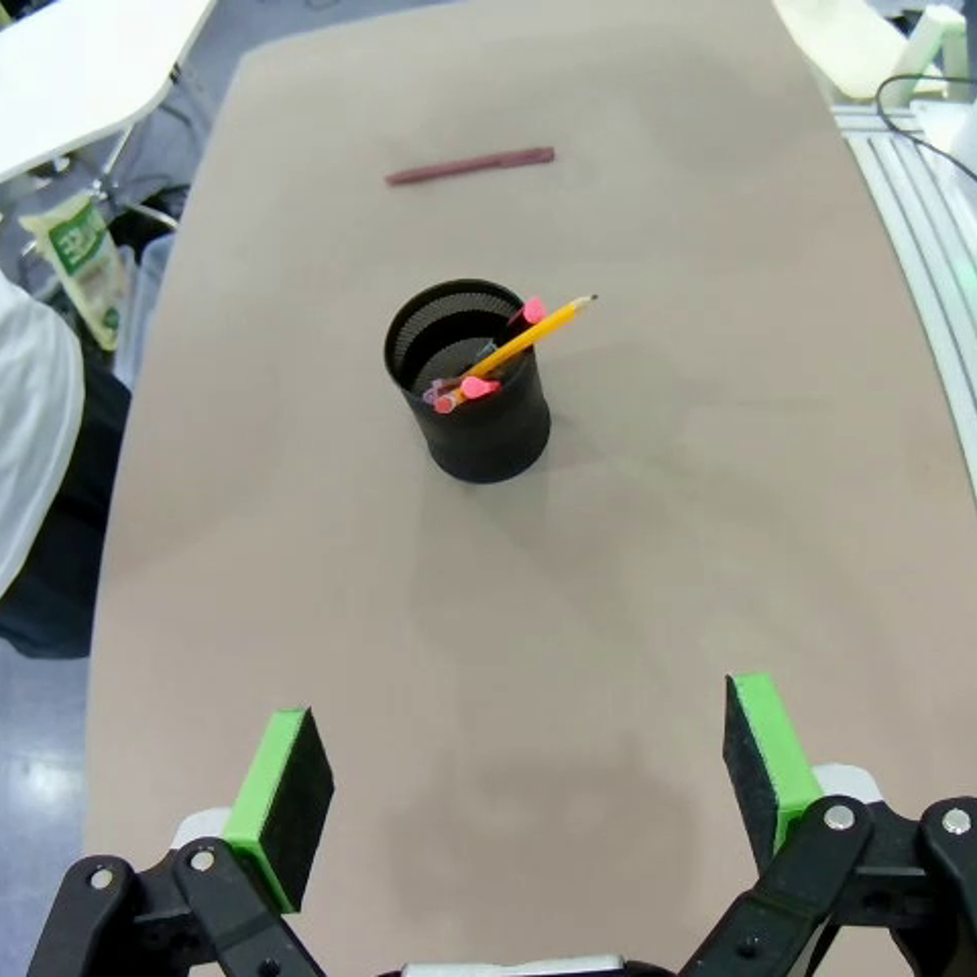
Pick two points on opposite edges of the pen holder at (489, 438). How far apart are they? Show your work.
Real size ≈ 12.2 cm
Edges: (442, 286), (490, 481)
Apparent size = √((490 − 442)² + (481 − 286)²) = 201 px
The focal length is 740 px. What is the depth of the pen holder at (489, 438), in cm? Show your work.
Depth = focal length × real size / apparent size = 740 × 12.2 / 201 = 44.9 cm
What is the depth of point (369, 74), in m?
0.649
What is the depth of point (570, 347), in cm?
49.3
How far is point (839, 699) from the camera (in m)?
0.384
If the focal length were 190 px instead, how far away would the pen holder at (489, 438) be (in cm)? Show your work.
Depth = focal length × real size / apparent size = 190 × 12.2 / 201 = 11.5 cm
